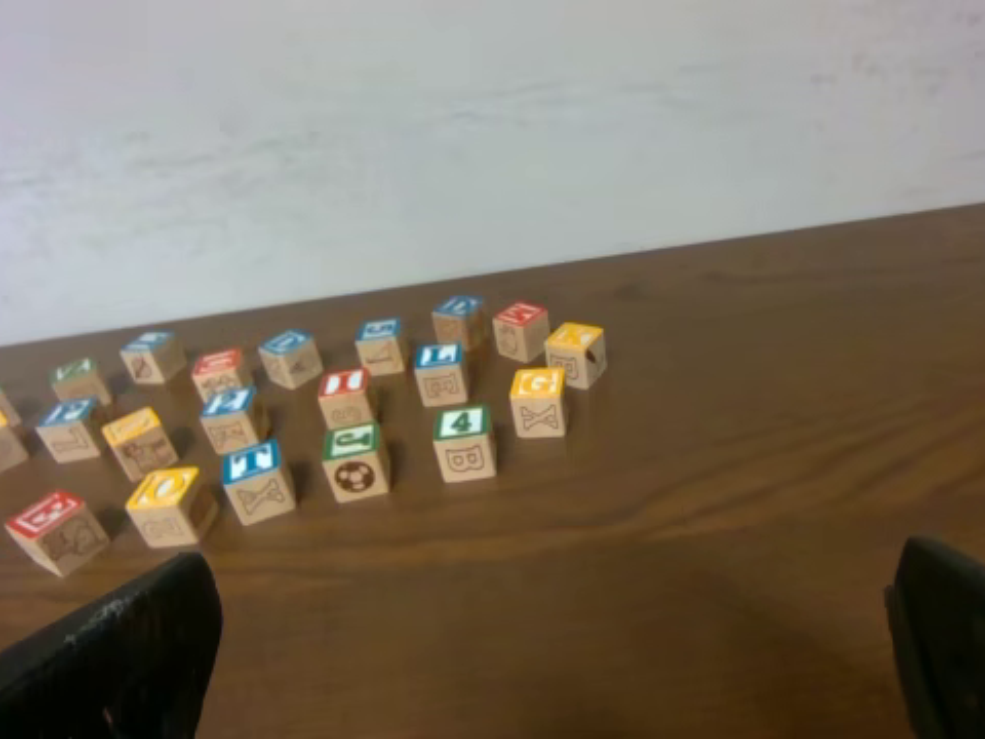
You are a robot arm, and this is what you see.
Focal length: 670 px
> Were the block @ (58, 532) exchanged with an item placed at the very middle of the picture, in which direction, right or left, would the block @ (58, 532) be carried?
Right
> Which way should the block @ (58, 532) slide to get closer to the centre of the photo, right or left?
Right
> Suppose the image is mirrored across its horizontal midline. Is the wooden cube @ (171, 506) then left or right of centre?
Left
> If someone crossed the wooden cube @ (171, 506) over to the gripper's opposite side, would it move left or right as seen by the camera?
Right
